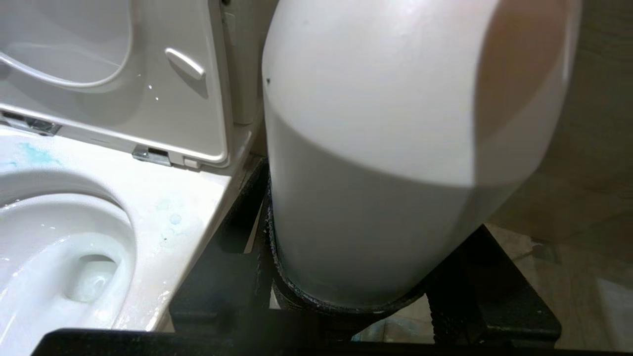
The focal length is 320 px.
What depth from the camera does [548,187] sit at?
0.81 metres

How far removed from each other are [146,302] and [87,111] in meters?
0.25

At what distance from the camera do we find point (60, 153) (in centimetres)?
43.4

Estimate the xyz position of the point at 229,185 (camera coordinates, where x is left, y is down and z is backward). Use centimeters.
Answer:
(13.5, 1.5, -47.7)

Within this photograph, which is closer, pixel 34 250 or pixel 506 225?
pixel 34 250

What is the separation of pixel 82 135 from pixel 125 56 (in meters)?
0.19

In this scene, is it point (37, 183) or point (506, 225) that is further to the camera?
point (506, 225)

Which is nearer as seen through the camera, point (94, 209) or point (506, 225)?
point (94, 209)

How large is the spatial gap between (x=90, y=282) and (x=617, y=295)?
130.8cm

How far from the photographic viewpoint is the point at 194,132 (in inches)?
16.20

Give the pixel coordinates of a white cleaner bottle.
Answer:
[395, 149]

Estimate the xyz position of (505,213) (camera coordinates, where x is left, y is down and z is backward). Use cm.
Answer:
(-55.7, 11.7, -94.4)

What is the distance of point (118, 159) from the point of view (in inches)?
17.65

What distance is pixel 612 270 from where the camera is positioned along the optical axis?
94.5 centimetres

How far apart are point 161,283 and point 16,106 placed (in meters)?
0.31

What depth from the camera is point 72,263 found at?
507 mm

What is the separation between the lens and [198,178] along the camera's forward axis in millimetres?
464

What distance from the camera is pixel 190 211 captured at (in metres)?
0.44
